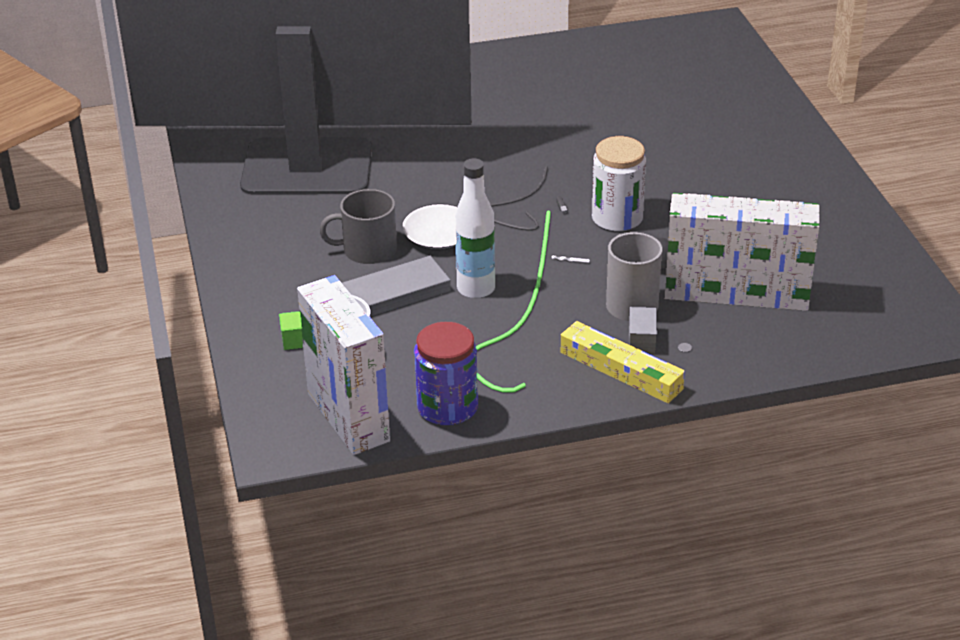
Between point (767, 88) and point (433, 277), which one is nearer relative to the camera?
point (433, 277)

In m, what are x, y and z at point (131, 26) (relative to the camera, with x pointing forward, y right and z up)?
(2.823, -0.575, 0.484)

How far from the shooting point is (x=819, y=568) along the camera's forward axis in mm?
3292

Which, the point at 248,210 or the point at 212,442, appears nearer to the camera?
the point at 248,210

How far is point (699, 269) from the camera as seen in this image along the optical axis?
263.9 centimetres

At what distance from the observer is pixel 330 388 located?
7.901 ft

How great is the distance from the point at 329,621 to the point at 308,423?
2.778ft

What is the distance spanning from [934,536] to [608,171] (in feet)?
3.690

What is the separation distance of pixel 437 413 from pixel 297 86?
0.713 m

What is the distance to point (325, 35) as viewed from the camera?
2.828m

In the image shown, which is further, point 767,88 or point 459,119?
point 767,88

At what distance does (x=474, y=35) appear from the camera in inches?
182.91

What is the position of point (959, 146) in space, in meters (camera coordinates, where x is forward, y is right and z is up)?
(4.453, 1.248, 0.451)

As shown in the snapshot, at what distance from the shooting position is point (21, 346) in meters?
3.861

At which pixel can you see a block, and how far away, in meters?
(291, 330), 2.578 meters

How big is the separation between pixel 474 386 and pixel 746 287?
489 mm

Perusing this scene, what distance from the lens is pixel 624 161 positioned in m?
2.744

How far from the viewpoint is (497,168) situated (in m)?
2.984
